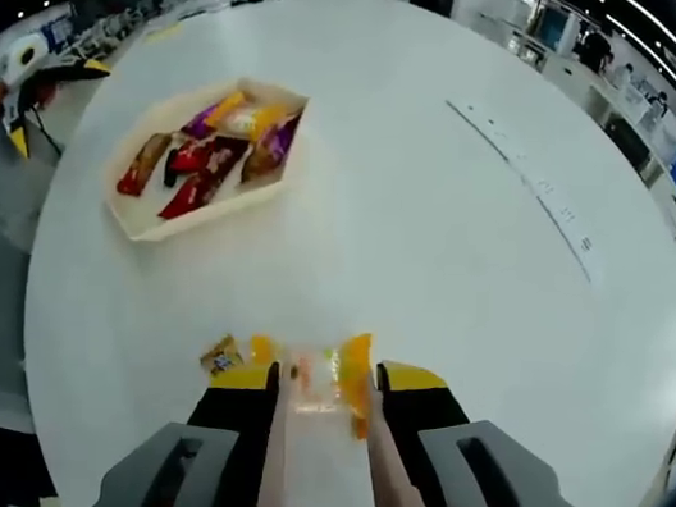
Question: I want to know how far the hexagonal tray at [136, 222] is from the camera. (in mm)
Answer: 185 mm, roughly.

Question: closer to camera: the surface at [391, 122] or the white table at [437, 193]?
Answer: The white table at [437, 193] is in front.

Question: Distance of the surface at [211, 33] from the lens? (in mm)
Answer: It's roughly 459 mm from the lens.

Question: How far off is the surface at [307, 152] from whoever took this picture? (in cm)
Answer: It's 23.7 cm away.

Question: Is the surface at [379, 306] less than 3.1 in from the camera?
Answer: No.

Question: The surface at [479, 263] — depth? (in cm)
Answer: I'd say 19.4 cm.

